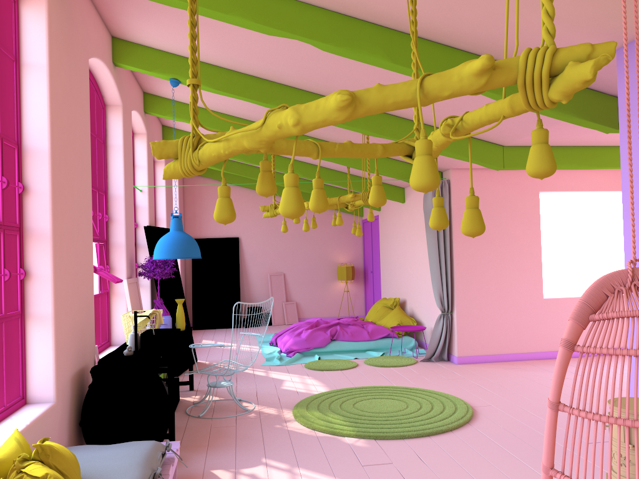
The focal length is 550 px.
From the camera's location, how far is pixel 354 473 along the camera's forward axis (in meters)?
4.25

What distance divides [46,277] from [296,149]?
2.26 m

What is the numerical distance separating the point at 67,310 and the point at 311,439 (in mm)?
2410

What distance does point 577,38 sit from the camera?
152 inches

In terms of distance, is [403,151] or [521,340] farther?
[521,340]

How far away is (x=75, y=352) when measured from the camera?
438 cm

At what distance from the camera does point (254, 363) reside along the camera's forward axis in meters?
8.82

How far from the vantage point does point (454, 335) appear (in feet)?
27.4

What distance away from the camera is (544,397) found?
20.6ft

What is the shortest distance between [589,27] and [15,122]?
13.0 ft

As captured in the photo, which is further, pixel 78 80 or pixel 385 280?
pixel 385 280

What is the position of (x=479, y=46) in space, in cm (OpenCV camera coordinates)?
(125, -155, 431)

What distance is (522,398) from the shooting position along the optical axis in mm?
6251

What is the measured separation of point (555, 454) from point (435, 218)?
283 cm

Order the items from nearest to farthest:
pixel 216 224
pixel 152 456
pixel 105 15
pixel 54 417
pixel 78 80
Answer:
pixel 152 456 → pixel 54 417 → pixel 78 80 → pixel 105 15 → pixel 216 224

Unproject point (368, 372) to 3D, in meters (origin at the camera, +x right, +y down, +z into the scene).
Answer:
(0.70, 1.81, 7.91)

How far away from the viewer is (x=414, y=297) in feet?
33.5

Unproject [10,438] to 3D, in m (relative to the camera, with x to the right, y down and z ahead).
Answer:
(-1.67, 1.04, 2.99)

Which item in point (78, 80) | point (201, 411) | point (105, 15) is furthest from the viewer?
point (201, 411)

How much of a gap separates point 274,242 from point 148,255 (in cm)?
587

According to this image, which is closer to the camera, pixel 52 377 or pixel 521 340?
pixel 52 377

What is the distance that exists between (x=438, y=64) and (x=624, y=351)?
3178 millimetres

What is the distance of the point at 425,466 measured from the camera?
4.35 metres
